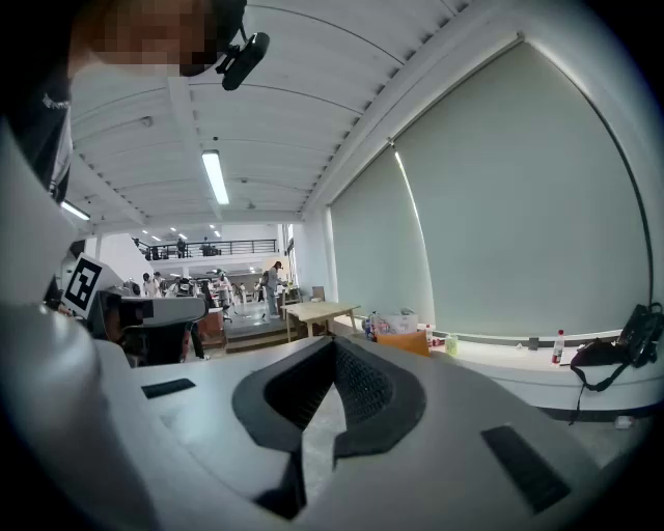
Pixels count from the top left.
Which of the two, the surface at 276,315 or the surface at 392,162, is further from the camera? Reply in plain English.
The surface at 276,315 lies farther out.
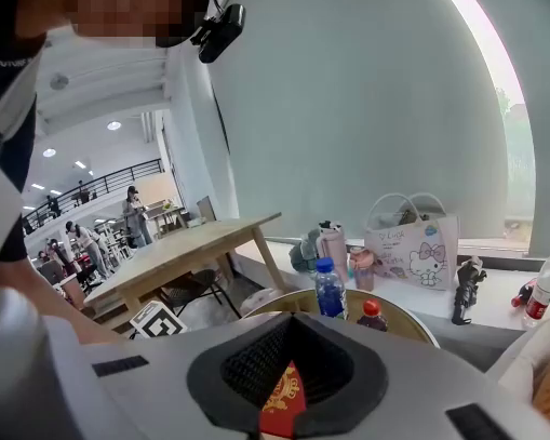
Which of the two, the surface at 170,117 or the surface at 426,302, is further from the camera? Reply in plain English.
The surface at 170,117 lies farther out.
